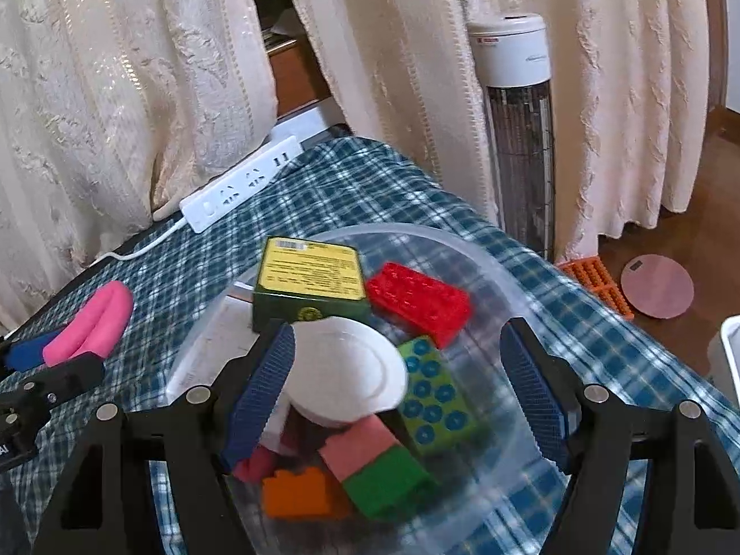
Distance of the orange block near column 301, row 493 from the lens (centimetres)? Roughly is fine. 11 cm
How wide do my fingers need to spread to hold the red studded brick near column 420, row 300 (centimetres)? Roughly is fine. 3 cm
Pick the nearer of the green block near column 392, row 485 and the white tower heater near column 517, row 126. The green block
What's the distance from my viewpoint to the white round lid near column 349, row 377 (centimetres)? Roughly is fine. 15 cm
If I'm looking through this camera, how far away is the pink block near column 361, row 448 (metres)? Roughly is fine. 0.13 m
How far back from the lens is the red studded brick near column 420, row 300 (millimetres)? 196 mm
